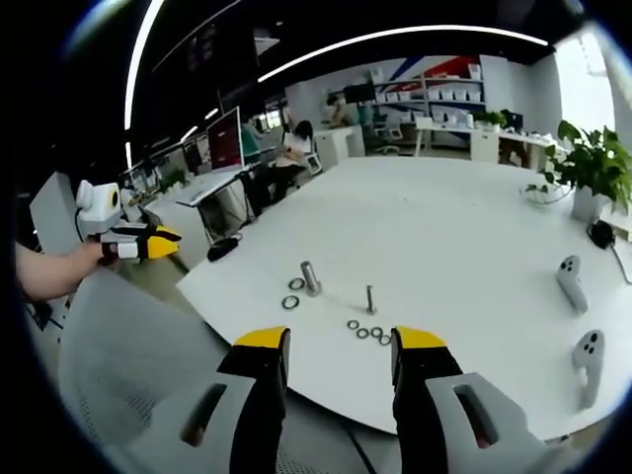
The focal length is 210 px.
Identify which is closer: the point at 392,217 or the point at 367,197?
the point at 392,217

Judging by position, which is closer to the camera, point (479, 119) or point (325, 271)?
point (325, 271)

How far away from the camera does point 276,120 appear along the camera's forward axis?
483.7 cm

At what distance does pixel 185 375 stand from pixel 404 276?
1.470ft

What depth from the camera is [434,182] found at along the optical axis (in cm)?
71.0

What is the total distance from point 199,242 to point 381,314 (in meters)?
2.054

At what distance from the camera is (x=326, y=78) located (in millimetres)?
4468

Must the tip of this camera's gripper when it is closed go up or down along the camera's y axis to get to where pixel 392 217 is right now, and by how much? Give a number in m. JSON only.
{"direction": "up", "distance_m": 0.111}

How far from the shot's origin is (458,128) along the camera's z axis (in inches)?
86.00

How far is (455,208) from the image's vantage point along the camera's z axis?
526mm

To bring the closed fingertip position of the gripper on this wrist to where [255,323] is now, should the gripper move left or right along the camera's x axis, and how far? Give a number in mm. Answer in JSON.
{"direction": "left", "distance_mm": 149}

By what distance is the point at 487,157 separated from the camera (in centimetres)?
205.4

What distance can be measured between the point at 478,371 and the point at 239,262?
1.866 ft

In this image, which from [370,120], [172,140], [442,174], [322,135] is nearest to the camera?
[442,174]

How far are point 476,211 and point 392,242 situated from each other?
0.289 meters

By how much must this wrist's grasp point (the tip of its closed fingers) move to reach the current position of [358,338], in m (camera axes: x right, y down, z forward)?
(0.030, 0.092, 0.156)

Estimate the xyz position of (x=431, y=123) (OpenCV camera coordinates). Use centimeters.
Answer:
(132.8, -152.4, 226.0)

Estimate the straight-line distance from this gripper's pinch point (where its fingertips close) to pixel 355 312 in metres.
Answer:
0.210

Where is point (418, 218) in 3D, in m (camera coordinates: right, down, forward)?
(0.231, -0.052, 0.522)

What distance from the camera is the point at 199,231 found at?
182.5 cm

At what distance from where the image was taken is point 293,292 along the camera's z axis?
392 mm

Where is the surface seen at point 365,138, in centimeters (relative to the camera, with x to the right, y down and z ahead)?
(71.7, -206.0, 395.0)

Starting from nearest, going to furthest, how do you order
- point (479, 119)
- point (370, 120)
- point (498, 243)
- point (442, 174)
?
point (498, 243) → point (442, 174) → point (479, 119) → point (370, 120)

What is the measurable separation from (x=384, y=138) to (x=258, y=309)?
4.874 metres

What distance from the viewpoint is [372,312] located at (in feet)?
1.041

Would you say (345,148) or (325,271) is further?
(345,148)

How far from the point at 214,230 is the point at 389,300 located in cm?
250.0
